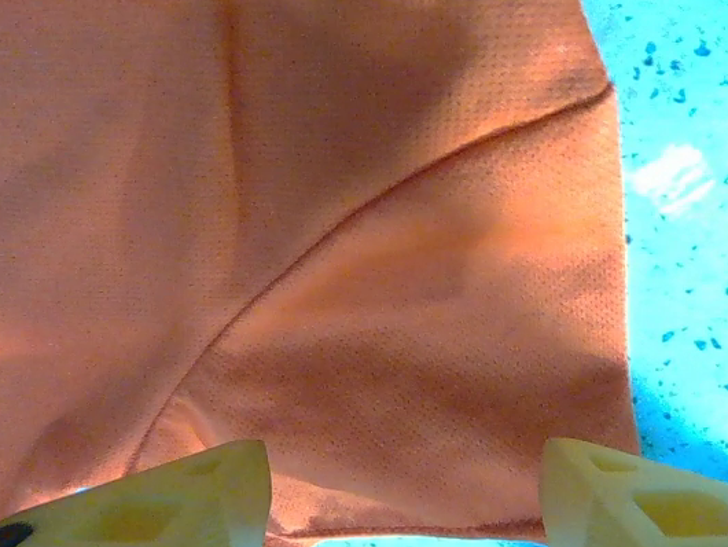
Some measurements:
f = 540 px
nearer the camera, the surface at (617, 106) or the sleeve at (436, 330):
The surface at (617, 106).
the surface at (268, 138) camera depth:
12 centimetres.
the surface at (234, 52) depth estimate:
12 centimetres.
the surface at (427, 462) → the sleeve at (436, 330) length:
4 centimetres.
